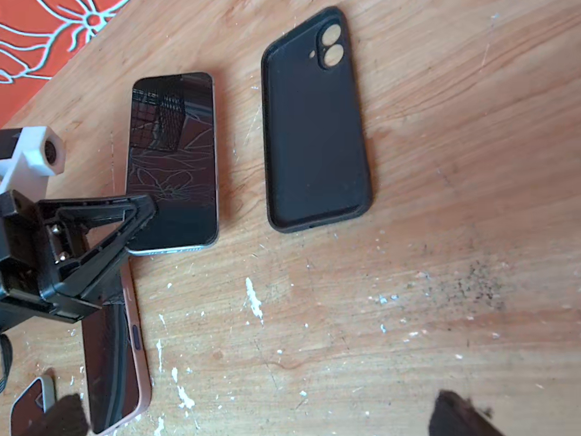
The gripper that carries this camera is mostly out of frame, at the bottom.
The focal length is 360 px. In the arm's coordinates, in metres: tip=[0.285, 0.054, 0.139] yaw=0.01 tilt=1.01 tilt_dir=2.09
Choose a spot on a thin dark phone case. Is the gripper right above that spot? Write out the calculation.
Thin dark phone case: pixel (315, 154)
Spot straight below the gripper: (403, 380)
Offset right in the image: about -0.037 m
Offset up in the image: about 0.131 m
Image right, in the arm's axes = (cos(yaw), sin(yaw)) = (cos(0.01), sin(0.01)) = (1.000, 0.010)
Image up, in the arm's axes = (-sin(yaw), cos(yaw)) = (-0.010, 1.000)
Move = offset right * image right + offset up * image up = -0.037 * (1.000, 0.010) + 0.131 * (-0.010, 1.000) = (-0.038, 0.131) m
Target = tip + move = (0.285, 0.054) + (-0.038, 0.131) = (0.247, 0.185) m
Distance to move = sqrt((-0.038)^2 + 0.131^2) = 0.136 m
Lined up (within 0.02 m)? 0.136 >= 0.02, so no
